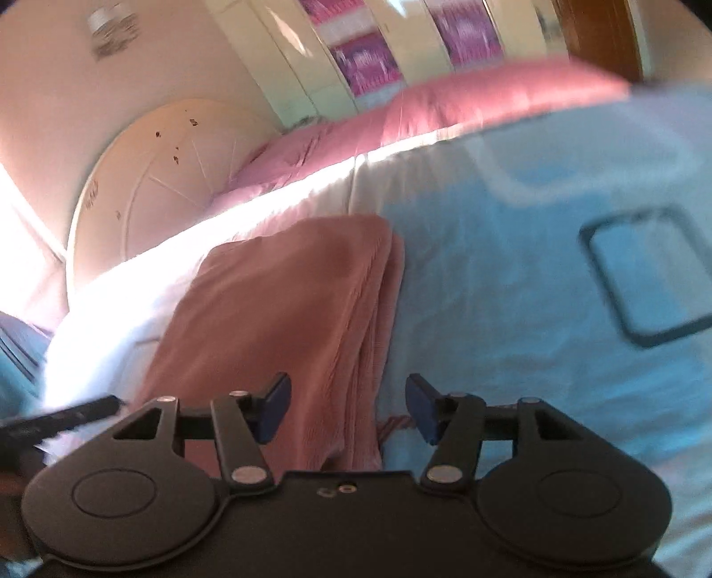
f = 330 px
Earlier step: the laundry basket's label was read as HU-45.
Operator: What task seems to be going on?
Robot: The gripper seems to be handling or folding a pinkish-brown cloth on a bed.
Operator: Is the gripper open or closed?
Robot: The gripper is open.
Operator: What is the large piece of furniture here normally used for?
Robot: Sleeping or resting
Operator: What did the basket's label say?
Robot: HU-45
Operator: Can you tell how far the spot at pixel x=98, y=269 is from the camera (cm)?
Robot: 95.5
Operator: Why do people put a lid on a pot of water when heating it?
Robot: A lid keeps the heat in, so the water boils faster.
